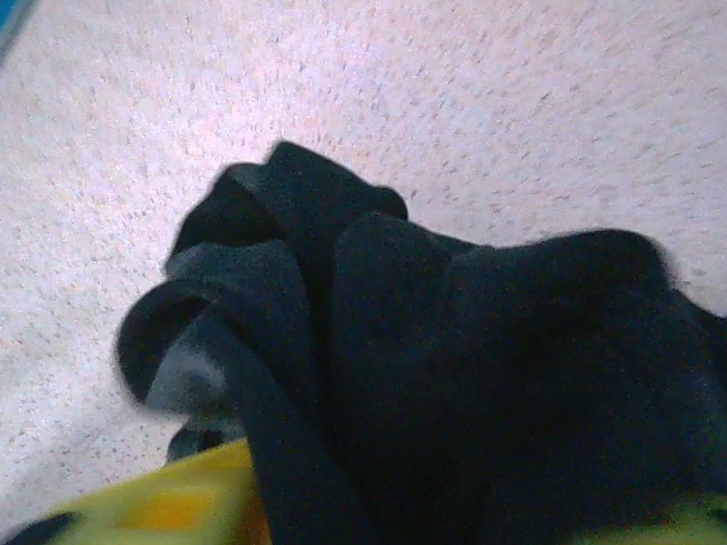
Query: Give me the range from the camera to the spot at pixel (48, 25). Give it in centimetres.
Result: 46.8
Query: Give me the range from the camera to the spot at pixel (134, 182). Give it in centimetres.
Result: 39.4
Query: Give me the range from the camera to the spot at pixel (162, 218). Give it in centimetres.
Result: 37.8
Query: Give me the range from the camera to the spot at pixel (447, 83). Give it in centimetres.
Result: 33.3
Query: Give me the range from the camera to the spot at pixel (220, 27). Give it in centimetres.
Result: 40.4
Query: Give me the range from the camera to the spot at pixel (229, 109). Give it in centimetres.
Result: 38.3
